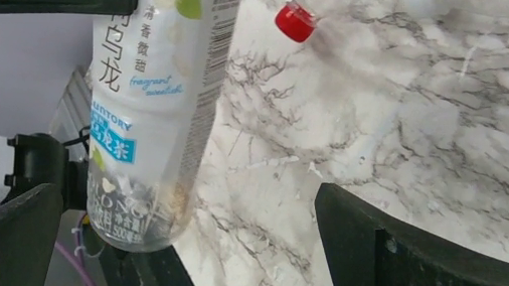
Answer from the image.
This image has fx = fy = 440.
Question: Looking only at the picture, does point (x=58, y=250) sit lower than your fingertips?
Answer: Yes.

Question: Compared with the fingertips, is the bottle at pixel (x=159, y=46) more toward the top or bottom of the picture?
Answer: The bottle at pixel (x=159, y=46) is nearer the top of the picture than the fingertips.

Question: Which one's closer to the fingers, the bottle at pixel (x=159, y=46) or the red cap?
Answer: Of the bottle at pixel (x=159, y=46) and the red cap, the manipulator's fingertips sit nearer to the bottle.

